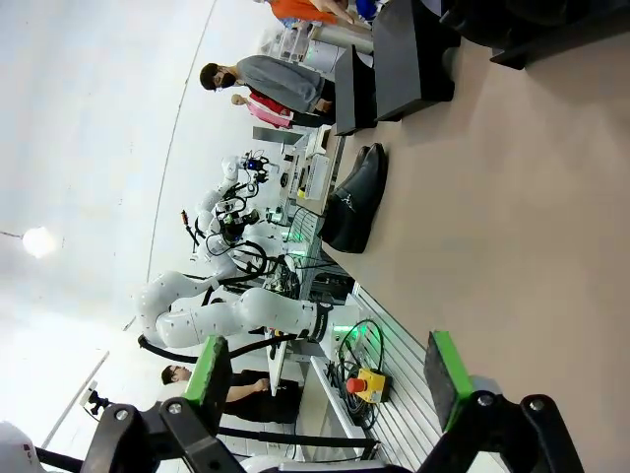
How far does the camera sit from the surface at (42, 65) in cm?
~352 centimeters
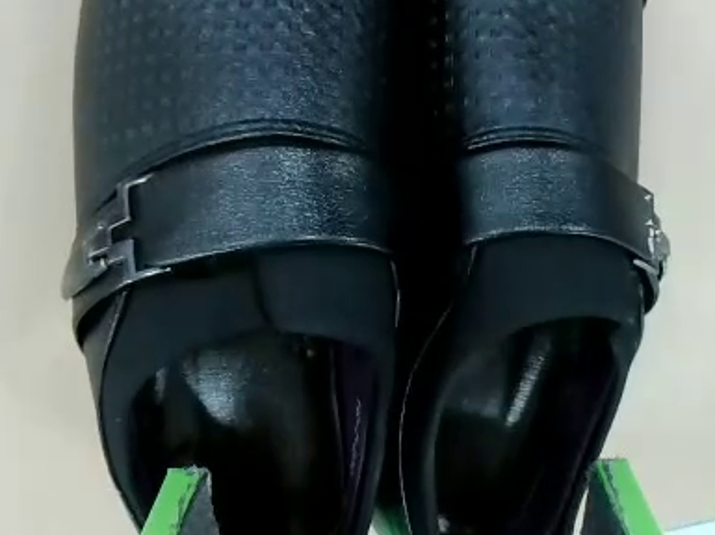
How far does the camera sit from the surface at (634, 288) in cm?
~15 centimeters
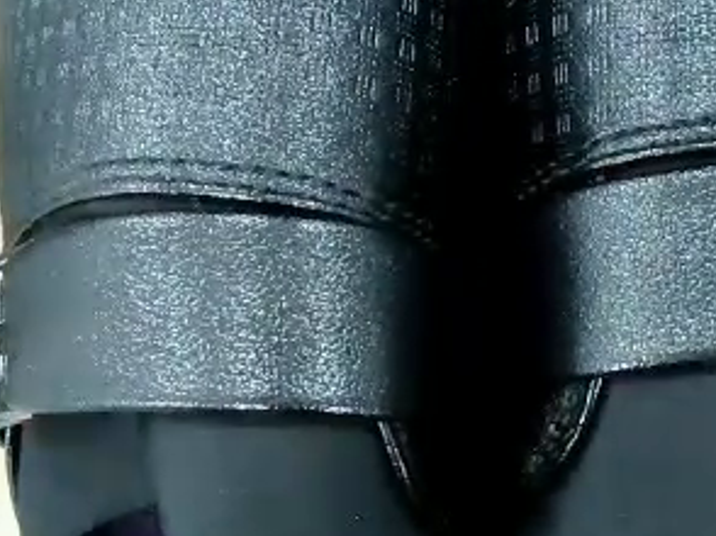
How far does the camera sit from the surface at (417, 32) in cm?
~10 centimeters
